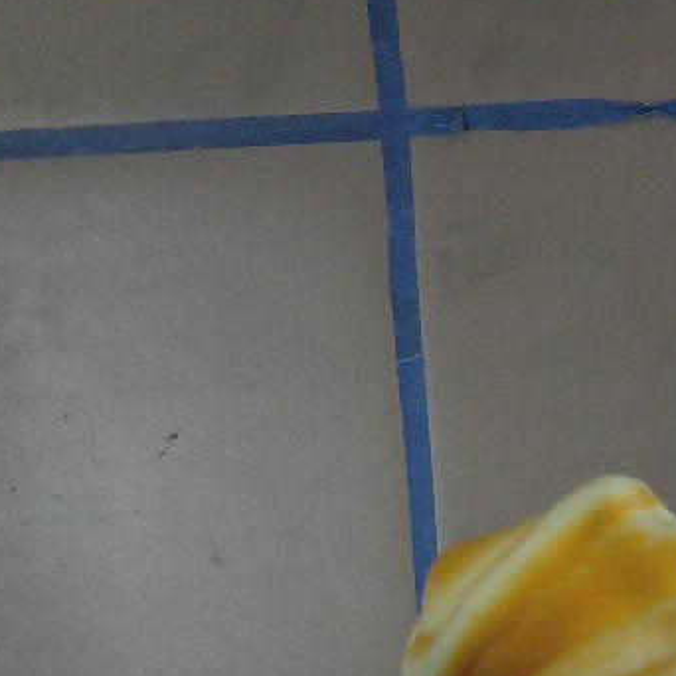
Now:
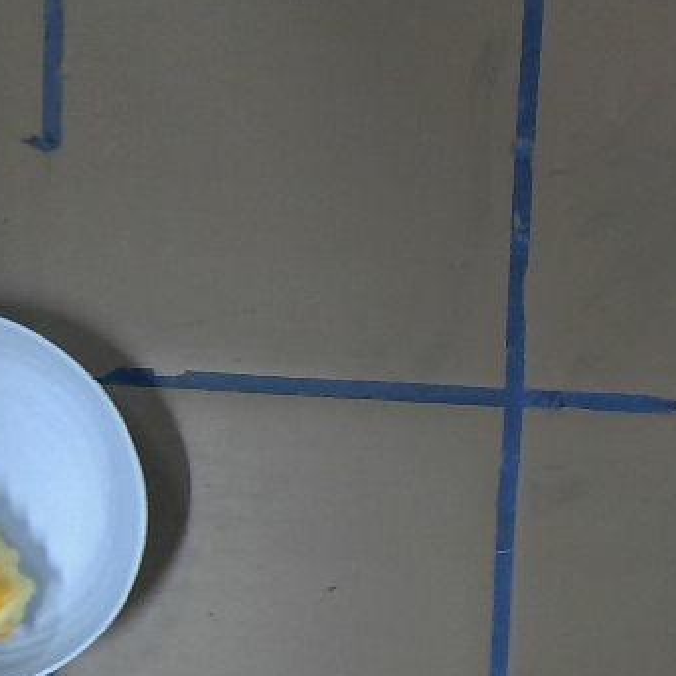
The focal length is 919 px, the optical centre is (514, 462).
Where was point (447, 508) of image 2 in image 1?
[319, 303]
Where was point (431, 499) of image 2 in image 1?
[294, 291]
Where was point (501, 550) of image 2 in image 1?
[405, 356]
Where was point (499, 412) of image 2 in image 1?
[374, 147]
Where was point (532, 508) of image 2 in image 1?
[442, 290]
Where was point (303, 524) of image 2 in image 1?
[116, 348]
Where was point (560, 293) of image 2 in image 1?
out of view
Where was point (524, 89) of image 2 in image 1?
out of view
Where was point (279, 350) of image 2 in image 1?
[31, 87]
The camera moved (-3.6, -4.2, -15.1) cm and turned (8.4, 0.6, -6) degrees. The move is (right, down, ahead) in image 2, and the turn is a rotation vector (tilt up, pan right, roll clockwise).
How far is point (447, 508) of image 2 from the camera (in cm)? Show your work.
Match in image 1: (319, 303)
Lens distortion: small
Without the rotation = (319, 303) rotated by (-8.4, -0.6, 6) degrees = (323, 419)
Shift in x = 323 - 447 = -124 px
Pixels from centre = 323 - 514 = -191 px
Depth = (focal length × move right - pixels from centre × move ahead) / shift = (919 × (-3.6) - (-191) × (-15.1)) / (-124) = (-3308.4 - 2884.1) / (-124) = -6192.5 / (-124) = 49.9 cm
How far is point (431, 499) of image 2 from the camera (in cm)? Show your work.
Match in image 1: (294, 291)
Lens distortion: small
Without the rotation = (294, 291) rotated by (-8.4, -0.6, 6) degrees = (300, 405)
Shift in x = 300 - 431 = -131 px
Pixels from centre = 300 - 514 = -214 px
Depth = (focal length × move right - pixels from centre × move ahead) / shift = (919 × (-3.6) - (-214) × (-15.1)) / (-131) = (-3308.4 - 3231.4) / (-131) = -6539.8 / (-131) = 49.9 cm
